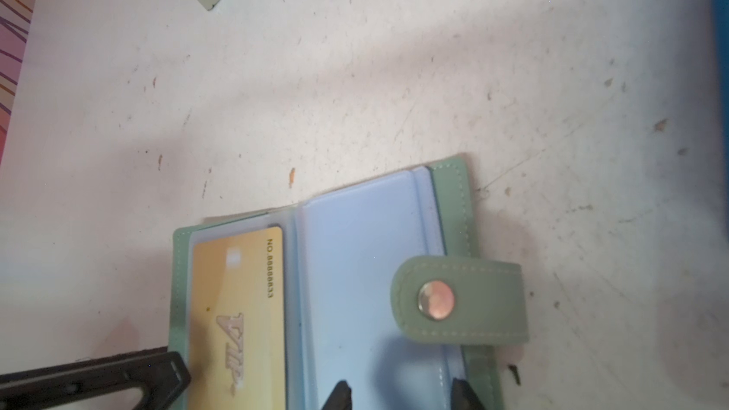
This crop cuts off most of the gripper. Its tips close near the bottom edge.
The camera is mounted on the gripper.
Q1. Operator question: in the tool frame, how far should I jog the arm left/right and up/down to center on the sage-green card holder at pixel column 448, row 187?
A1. 2.0cm to the right / 5.2cm up

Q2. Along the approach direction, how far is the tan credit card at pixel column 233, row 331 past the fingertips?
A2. 3.9cm

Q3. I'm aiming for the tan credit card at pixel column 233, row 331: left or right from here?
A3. Left

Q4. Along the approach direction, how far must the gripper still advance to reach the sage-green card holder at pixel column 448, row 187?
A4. 4.1cm

